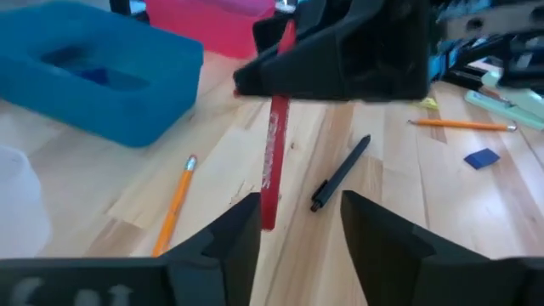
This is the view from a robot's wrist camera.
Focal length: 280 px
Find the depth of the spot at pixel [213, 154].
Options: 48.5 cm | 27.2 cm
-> 27.2 cm
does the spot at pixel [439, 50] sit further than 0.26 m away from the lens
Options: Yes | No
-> No
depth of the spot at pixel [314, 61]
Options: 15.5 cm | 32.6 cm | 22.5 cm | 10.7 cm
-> 10.7 cm
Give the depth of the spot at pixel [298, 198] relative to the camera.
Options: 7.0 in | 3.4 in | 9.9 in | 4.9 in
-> 9.9 in
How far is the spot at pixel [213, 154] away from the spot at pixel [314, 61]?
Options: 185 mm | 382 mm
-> 185 mm
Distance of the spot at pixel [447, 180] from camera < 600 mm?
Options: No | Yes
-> Yes
